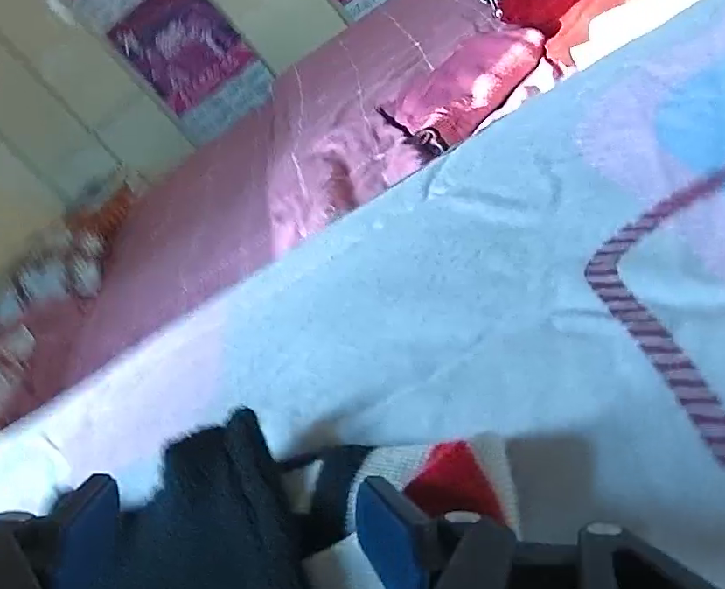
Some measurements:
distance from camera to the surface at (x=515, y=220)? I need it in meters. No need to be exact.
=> 0.24 m
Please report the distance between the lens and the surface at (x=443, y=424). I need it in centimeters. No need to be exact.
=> 19 cm
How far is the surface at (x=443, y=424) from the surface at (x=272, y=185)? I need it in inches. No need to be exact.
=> 42 in
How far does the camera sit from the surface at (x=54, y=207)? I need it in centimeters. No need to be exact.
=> 236 cm
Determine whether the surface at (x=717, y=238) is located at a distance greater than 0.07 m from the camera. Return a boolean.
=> true
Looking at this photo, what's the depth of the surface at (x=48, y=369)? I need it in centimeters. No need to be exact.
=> 128 cm
